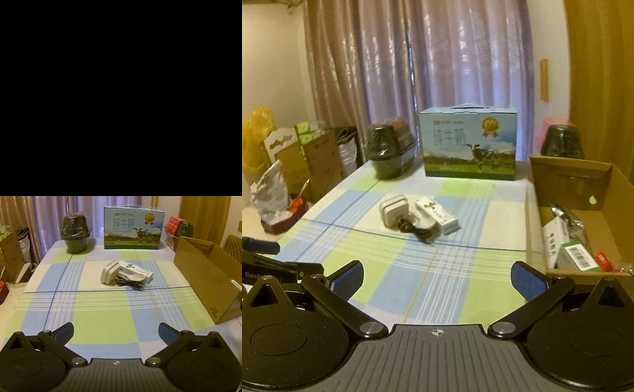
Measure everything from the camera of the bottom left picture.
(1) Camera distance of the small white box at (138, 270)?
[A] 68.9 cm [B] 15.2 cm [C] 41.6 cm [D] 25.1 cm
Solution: [C]
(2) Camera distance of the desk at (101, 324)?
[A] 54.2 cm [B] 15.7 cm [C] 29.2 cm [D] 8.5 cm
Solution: [C]
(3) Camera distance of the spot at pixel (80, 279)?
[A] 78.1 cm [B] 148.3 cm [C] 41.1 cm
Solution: [C]
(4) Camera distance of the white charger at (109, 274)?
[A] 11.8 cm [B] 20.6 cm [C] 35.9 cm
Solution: [C]
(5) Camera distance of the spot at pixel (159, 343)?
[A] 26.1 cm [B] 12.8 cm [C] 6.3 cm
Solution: [A]
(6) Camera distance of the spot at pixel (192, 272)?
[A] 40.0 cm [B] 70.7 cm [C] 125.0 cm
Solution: [A]
